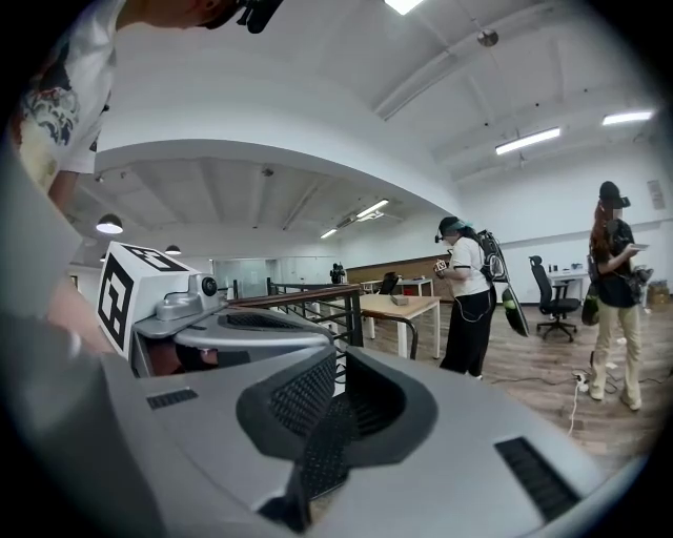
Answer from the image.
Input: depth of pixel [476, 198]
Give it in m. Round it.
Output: I'd estimate 2.91 meters.
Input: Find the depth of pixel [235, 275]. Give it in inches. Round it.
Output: That's 227 inches.
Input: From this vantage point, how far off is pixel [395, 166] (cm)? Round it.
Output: Pixel [395, 166] sits about 180 centimeters away.
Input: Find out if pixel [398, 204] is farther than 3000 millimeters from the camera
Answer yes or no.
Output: yes
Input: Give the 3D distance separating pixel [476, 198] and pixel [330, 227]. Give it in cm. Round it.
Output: About 506 centimeters.
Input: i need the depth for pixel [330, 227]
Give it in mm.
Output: Somewhere near 6382 millimeters.
